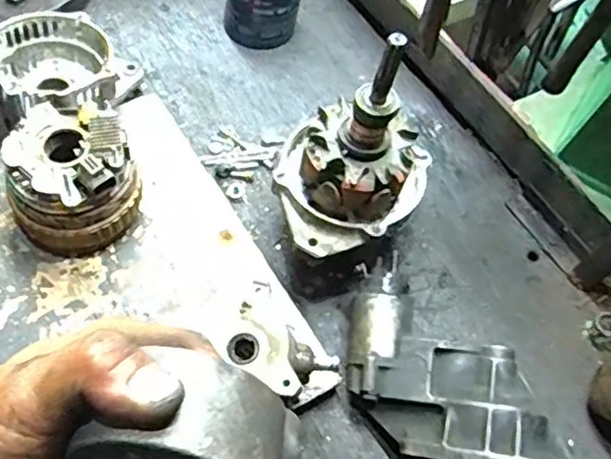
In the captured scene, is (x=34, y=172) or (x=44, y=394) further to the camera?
(x=34, y=172)

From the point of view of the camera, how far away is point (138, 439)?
7.50 inches

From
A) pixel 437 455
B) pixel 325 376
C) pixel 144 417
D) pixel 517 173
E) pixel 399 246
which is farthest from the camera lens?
pixel 517 173

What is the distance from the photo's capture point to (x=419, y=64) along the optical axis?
78.0 centimetres

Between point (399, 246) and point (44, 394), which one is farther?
point (399, 246)

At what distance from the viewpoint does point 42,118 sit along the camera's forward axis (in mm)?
528

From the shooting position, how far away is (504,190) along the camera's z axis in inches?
28.16

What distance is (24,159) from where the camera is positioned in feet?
1.628

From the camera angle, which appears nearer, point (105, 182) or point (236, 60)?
point (105, 182)

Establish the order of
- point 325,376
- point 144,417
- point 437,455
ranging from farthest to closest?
1. point 325,376
2. point 437,455
3. point 144,417

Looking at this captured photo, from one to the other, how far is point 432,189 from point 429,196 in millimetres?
11

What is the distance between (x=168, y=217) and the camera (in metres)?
0.603

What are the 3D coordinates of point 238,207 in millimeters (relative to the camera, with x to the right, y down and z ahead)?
(-74, -23, 648)

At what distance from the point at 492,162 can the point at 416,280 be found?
195mm

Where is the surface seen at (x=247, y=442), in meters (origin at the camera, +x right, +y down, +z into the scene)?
(-0.020, 0.073, 0.205)

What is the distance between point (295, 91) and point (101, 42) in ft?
0.777

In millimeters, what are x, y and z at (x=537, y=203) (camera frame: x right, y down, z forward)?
(248, -27, 701)

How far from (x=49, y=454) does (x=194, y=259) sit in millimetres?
382

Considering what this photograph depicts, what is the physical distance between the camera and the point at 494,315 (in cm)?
62.2

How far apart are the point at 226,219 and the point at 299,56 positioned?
0.940ft

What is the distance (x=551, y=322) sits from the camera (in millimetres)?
630

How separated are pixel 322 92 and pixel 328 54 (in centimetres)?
7.0

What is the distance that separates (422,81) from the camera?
79.4 cm
